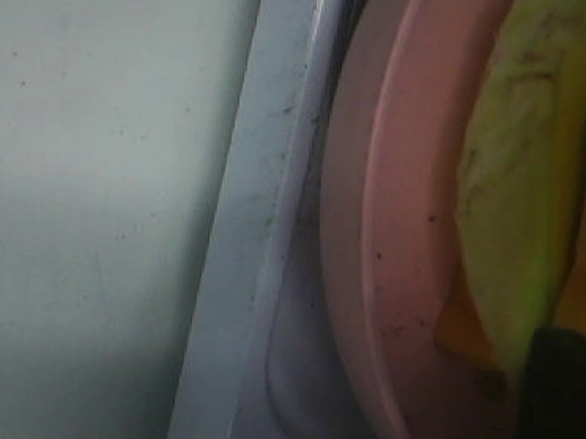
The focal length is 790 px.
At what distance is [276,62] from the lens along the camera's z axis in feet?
0.69

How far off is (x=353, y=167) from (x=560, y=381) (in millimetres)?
76

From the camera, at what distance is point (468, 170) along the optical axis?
0.702 ft

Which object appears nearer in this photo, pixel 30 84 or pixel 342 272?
pixel 342 272

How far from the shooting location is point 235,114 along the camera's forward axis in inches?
9.73

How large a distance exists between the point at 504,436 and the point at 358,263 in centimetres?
9.7

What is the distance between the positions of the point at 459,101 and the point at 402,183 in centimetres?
2.8

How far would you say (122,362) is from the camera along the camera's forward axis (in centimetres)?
24.3

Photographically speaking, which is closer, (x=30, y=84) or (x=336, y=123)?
(x=336, y=123)

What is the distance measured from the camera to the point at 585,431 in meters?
0.11

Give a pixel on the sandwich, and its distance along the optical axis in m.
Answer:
[560, 151], 0.216 m

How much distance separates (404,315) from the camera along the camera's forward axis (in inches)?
8.76

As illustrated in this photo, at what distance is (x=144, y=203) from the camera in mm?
236

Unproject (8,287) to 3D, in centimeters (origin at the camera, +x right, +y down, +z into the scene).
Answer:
(-8.0, 1.9, 21.8)

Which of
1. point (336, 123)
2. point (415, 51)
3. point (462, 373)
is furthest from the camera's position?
point (462, 373)

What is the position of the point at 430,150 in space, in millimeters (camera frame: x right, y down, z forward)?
(37, -19, 216)

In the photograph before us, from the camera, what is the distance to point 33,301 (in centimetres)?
22.3

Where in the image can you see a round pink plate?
[378, 232]
